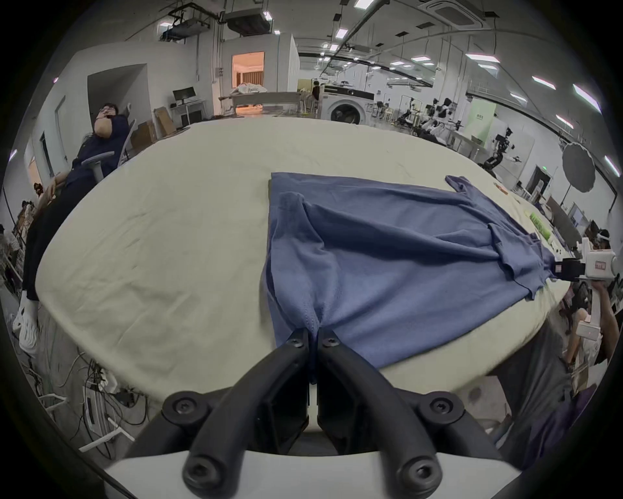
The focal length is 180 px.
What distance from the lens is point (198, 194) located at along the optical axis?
9.95 inches

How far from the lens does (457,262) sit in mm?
199

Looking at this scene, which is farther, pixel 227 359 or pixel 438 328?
pixel 438 328

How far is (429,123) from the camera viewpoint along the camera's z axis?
12.418 feet

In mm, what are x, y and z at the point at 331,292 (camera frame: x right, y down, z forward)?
(16, 37, 154)

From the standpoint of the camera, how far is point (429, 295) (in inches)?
6.59

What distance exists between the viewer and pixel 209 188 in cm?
26.4

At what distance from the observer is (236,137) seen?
0.484m

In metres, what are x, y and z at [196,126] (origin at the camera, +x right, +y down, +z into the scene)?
(-0.611, -0.652, 0.705)

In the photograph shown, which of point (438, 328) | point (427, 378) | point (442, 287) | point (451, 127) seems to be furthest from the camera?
point (451, 127)

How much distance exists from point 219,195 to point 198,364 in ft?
0.762

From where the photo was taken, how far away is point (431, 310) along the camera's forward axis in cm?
15.6

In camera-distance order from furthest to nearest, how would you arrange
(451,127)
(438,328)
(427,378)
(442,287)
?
1. (451,127)
2. (442,287)
3. (438,328)
4. (427,378)

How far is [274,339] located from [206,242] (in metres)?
0.133

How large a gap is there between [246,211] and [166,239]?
0.114 meters

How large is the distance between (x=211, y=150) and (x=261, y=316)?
47.0 cm

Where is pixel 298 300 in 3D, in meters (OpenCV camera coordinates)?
(-0.010, 0.040, 0.138)

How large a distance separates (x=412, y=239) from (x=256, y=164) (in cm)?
31.3

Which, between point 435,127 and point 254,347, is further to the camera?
point 435,127

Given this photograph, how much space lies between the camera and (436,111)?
3.341m

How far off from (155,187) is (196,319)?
312mm

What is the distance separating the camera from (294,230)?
20.2 centimetres

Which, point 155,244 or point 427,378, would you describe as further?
point 155,244
